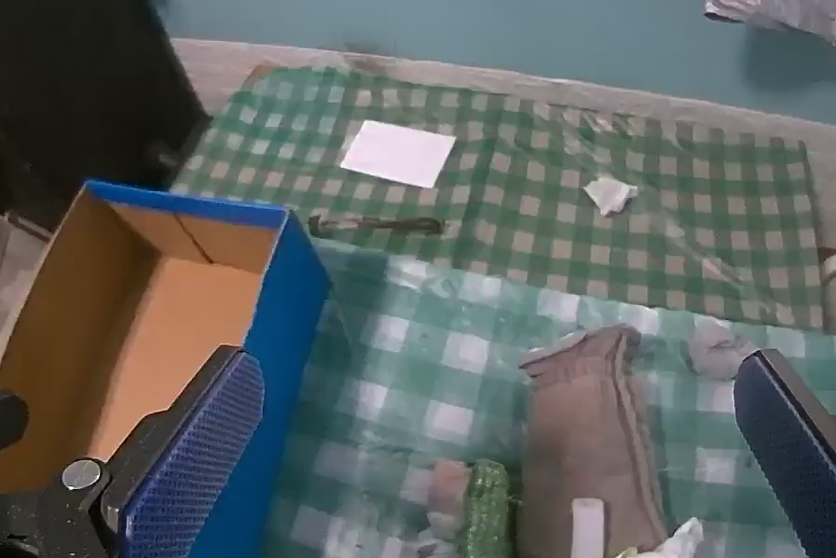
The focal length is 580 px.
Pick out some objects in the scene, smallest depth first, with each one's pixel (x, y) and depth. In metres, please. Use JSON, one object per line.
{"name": "crumpled white tissue", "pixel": [609, 195], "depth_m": 0.924}
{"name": "white paper sheet", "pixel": [391, 152], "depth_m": 1.017}

